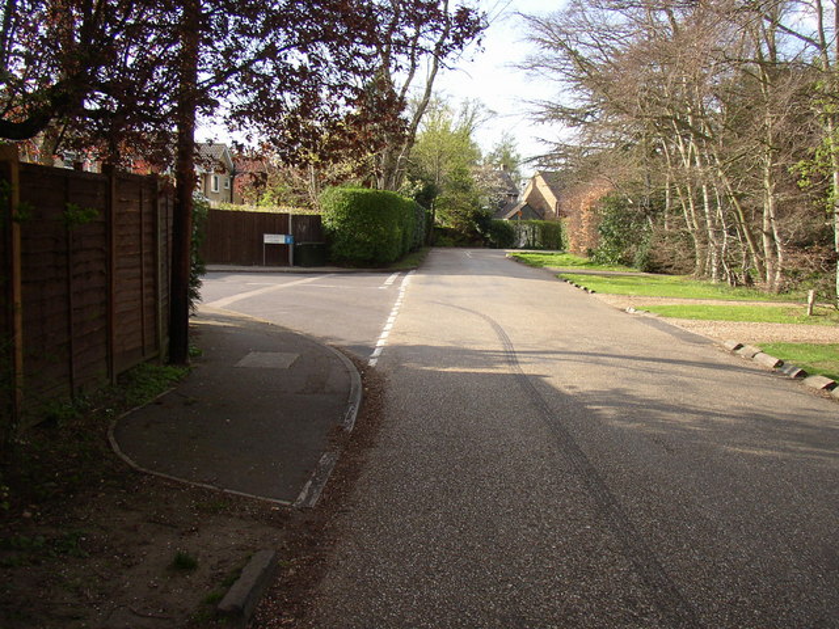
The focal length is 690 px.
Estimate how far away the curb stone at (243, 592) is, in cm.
350.7
